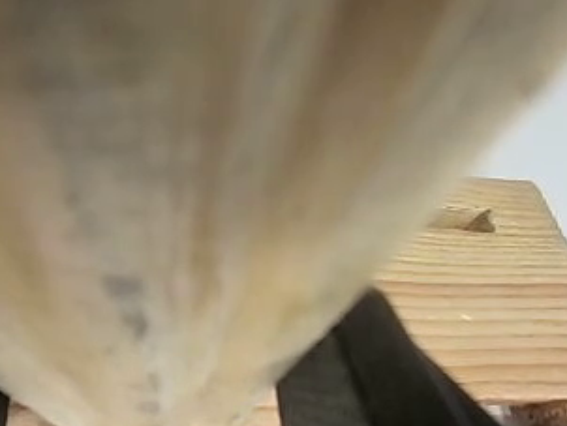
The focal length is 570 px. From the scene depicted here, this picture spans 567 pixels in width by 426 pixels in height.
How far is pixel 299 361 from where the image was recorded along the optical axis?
0.072 metres

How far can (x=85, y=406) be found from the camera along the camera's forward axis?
0.228 feet

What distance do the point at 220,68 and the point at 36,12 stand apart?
0.057 ft

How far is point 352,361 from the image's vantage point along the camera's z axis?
64 mm

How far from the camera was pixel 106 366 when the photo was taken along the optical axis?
2.50 inches

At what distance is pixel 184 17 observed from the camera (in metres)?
0.050

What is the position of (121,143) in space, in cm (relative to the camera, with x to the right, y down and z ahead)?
(-1.5, -0.7, 5.3)

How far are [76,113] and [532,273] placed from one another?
17.2cm

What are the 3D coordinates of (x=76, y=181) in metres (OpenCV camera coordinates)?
(-0.020, -0.003, 0.053)

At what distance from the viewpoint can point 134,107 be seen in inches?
2.04

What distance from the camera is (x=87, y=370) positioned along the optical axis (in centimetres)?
6.4

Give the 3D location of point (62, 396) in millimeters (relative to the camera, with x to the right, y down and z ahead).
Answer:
(-28, 23, 68)

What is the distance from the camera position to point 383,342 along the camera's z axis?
0.216 feet

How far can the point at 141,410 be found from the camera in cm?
7.0
